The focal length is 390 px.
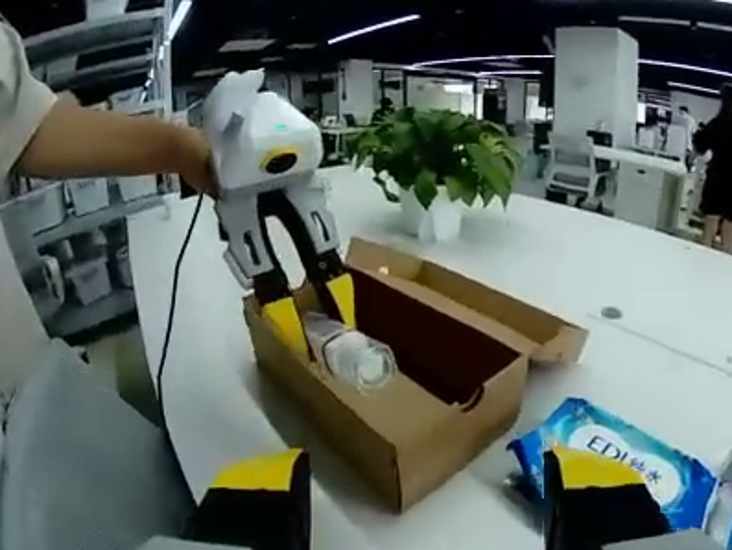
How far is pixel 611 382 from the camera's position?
37.8 centimetres

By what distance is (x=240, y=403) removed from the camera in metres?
0.413

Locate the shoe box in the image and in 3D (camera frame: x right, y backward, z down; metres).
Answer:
[410, 370], at (0.050, -0.443, 0.111)

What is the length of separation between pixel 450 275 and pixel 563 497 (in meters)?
0.517

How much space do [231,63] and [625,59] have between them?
6374mm

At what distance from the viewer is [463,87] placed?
5497mm

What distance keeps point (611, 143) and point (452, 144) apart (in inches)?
198.69

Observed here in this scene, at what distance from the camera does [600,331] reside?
475 mm

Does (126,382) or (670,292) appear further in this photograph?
(126,382)

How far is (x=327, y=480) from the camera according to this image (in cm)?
31.0

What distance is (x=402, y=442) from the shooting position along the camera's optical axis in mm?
238

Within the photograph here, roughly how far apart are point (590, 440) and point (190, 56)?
730.9 cm

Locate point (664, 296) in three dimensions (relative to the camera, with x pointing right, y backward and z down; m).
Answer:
(0.528, -0.543, 0.035)

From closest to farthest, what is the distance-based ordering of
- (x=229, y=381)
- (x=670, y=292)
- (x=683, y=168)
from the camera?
(x=229, y=381), (x=670, y=292), (x=683, y=168)

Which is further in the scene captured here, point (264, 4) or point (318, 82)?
point (318, 82)

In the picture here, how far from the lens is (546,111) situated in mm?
5126

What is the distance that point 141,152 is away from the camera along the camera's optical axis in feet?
0.940

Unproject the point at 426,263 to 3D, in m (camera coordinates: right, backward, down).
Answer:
(0.097, -0.618, -0.019)
